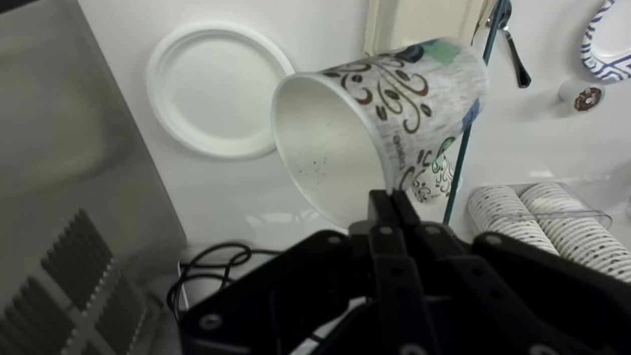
<question>How far is the spot at (366, 42) from me, looking through this camera? A rough figure will do.</question>
<answer>50cm</answer>
<question>What distance separates the spot at (419, 59) from the spot at (431, 336)? A rough figure will do.</question>
<answer>16cm</answer>
<question>Check which of the spot at (431, 336) and the spot at (419, 59) is farther from the camera.</question>
<answer>the spot at (419, 59)</answer>
<question>Now find how far the spot at (156, 89) is from the spot at (54, 302). A rough figure will do.</question>
<answer>30cm</answer>
<question>How far does the camera sit from the spot at (54, 302)? A rough figure will do.</question>
<answer>38cm</answer>
<question>Which is the more distant of the spot at (156, 89) and the spot at (594, 155)?</question>
<answer>the spot at (594, 155)</answer>
<question>How much distance separates the camera from the spot at (77, 34)? A rough figure will do.</question>
<answer>47cm</answer>
